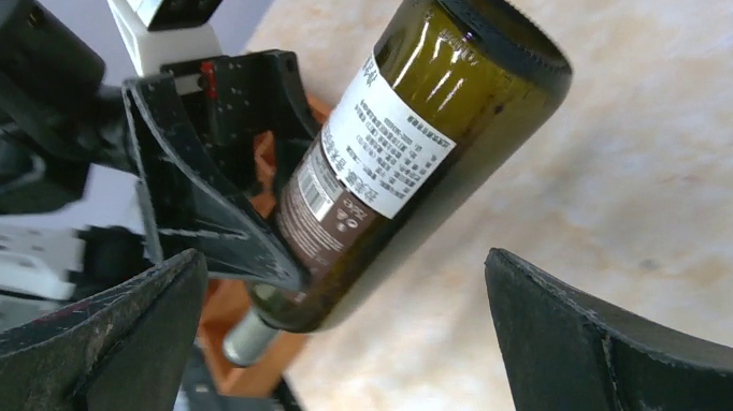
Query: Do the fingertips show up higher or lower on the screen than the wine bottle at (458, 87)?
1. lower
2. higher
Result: 1. lower
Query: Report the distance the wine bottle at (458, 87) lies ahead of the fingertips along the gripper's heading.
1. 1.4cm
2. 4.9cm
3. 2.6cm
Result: 2. 4.9cm
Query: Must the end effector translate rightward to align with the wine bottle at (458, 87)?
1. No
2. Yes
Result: 2. Yes
